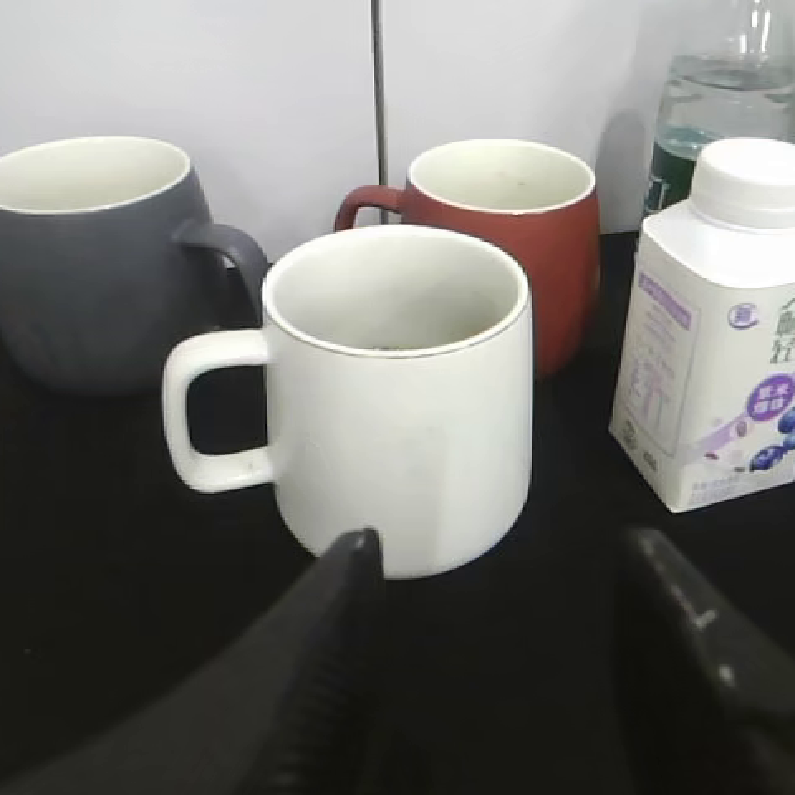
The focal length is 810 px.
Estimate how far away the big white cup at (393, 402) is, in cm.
24.6
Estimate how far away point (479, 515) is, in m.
0.257
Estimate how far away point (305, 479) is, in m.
0.249
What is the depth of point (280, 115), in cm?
39.2
